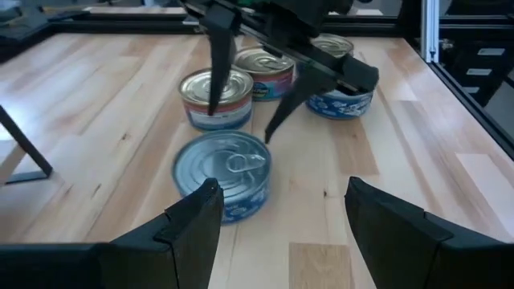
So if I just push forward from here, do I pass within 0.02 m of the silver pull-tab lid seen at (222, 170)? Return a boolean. False
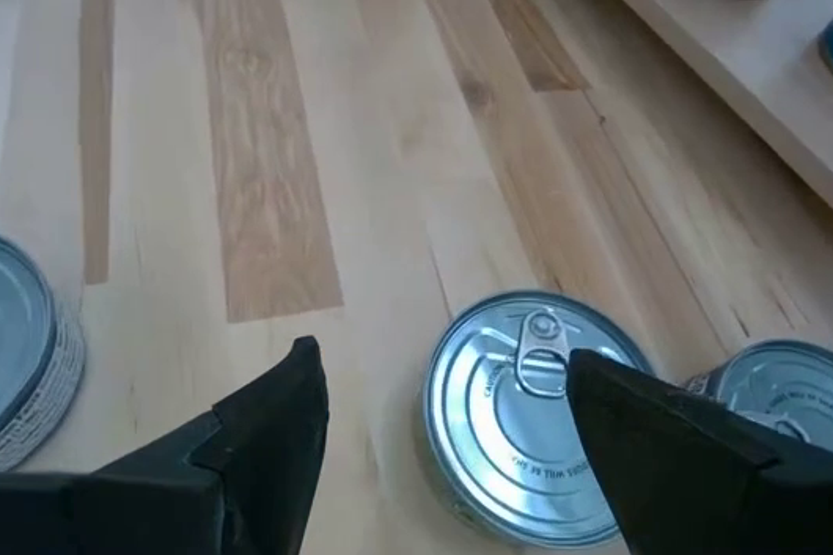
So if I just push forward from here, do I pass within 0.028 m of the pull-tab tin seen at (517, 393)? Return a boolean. False
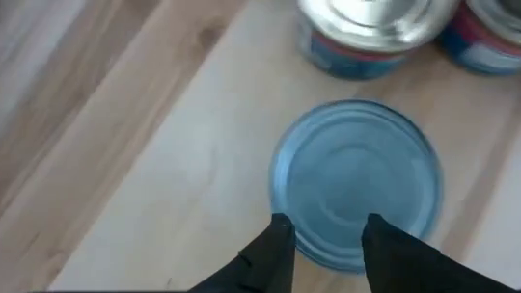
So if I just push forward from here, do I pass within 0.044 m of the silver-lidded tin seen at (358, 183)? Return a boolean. True
